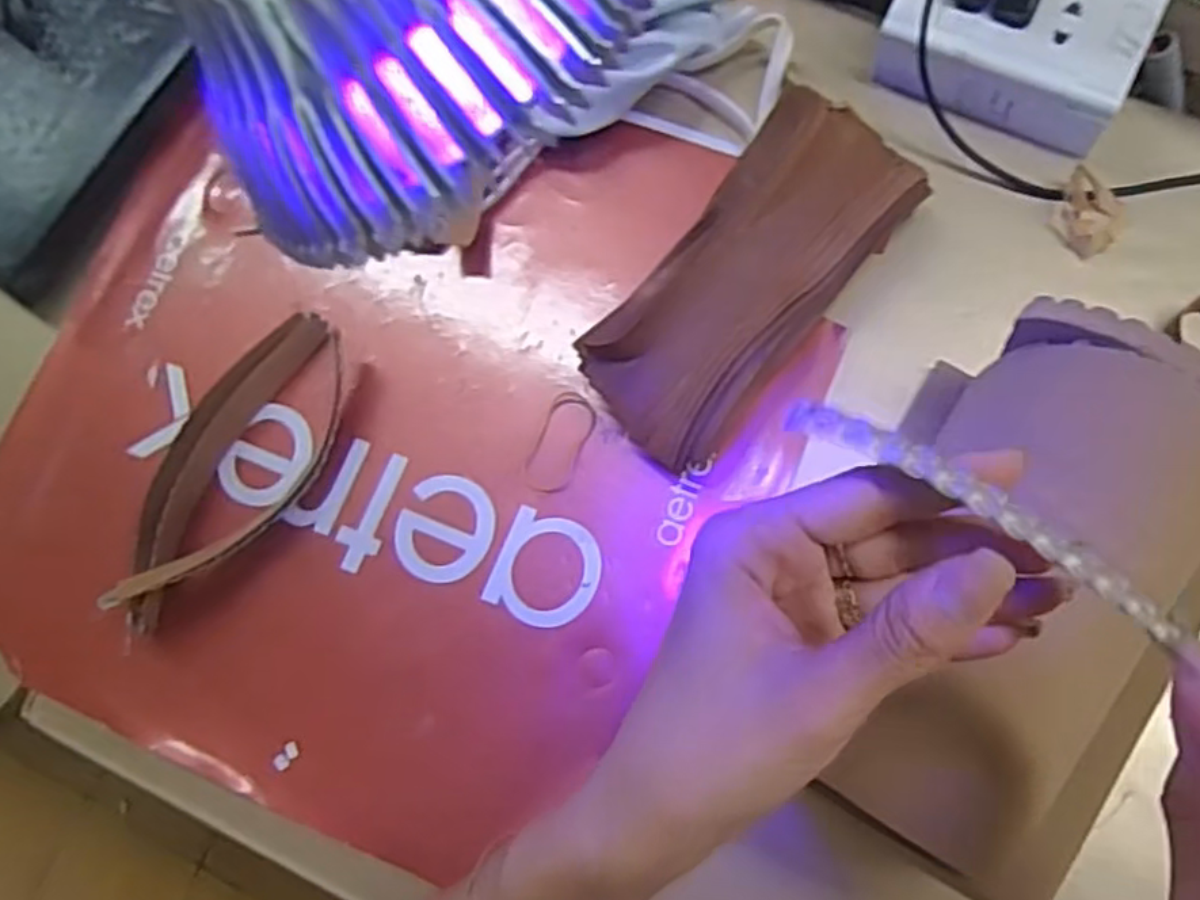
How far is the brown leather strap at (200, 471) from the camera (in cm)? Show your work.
Endpoints: (343, 346), (97, 606)
Actual size ≈ 18.4 cm
Apparent size = √((343 − 97)² + (606 − 346)²) = 358 px
Focal length ≈ 850 px
Distance = focal length × actual size / apparent size = 850 × 18.4 / 358 = 43.7 cm
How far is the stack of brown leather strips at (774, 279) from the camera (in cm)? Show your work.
Endpoints: (871, 128), (621, 429)
Actual size ≈ 19.2 cm
Apparent size = √((871 − 621)² + (429 − 128)²) = 391 px
Distance = focal length × actual size / apparent size = 850 × 19.2 / 391 = 41.7 cm
